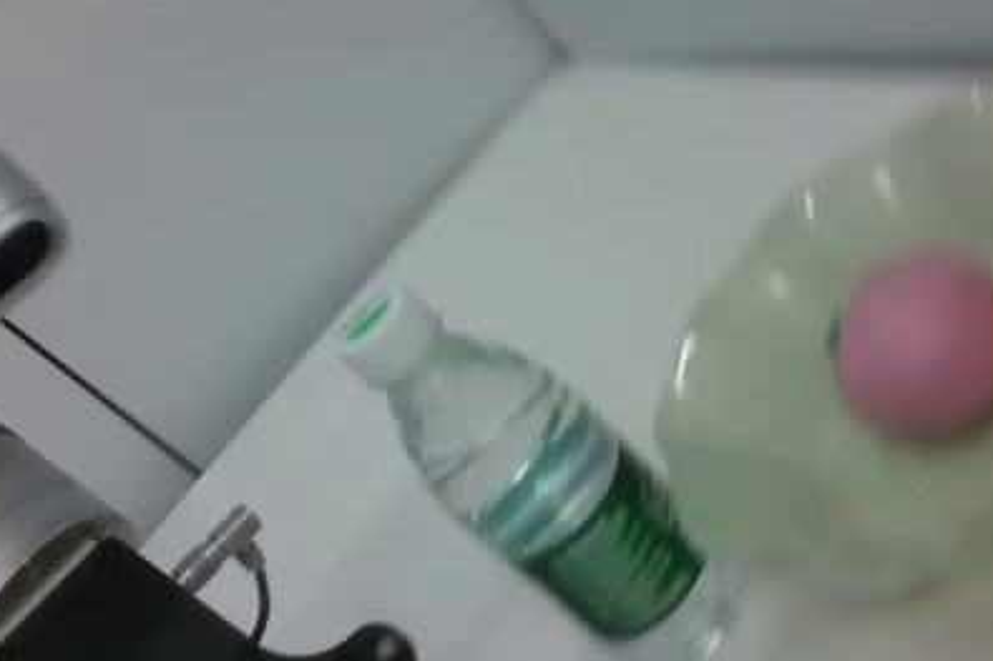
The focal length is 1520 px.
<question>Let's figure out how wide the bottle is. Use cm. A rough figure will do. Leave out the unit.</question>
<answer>6</answer>
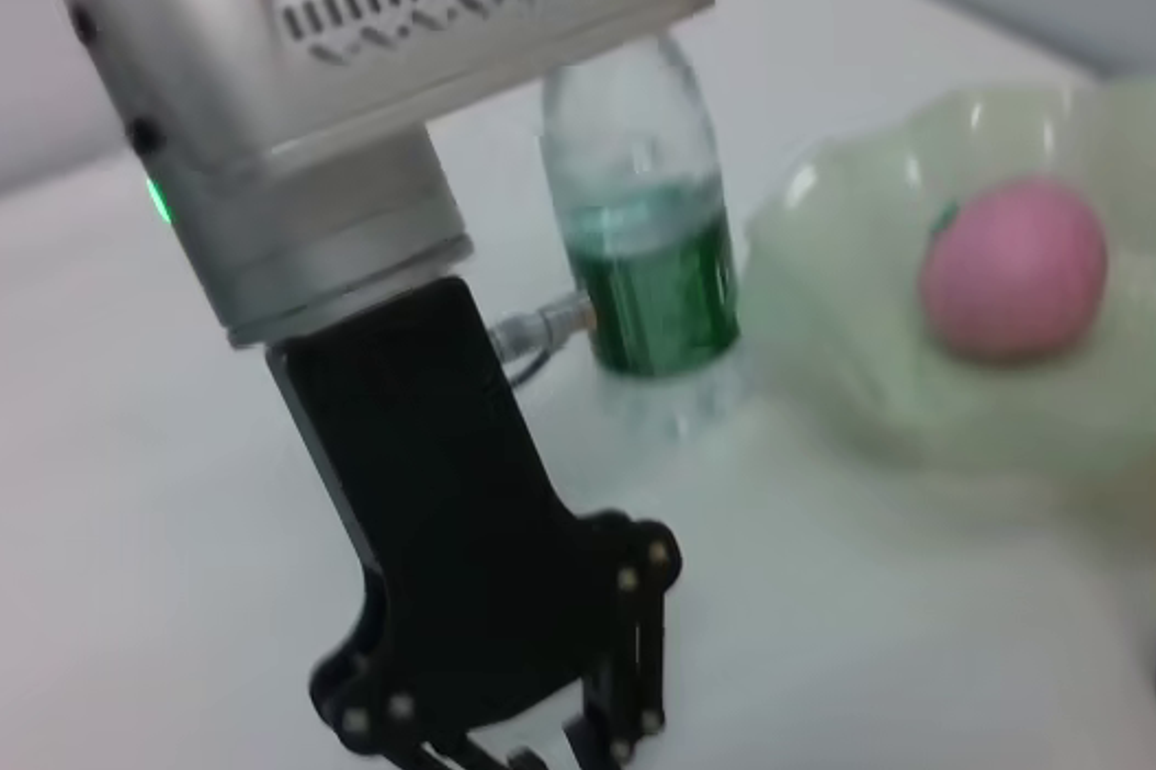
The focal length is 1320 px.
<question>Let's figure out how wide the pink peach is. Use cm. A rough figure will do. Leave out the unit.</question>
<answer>6</answer>
